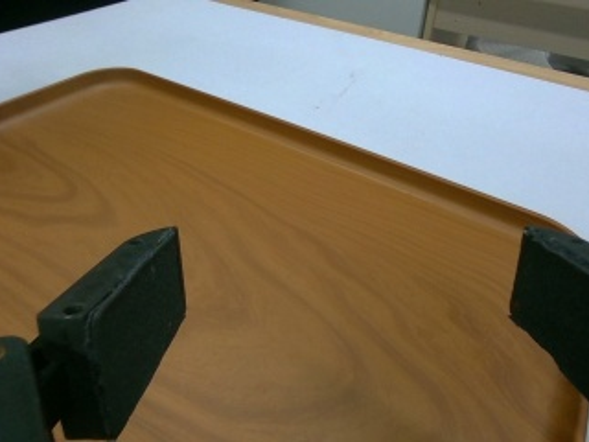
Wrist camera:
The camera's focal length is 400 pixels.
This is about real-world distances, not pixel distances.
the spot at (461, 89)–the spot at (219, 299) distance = 281 mm
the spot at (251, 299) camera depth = 177 mm
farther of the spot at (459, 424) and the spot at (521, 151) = the spot at (521, 151)
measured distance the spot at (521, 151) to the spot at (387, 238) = 138 mm
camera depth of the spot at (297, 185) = 237 mm
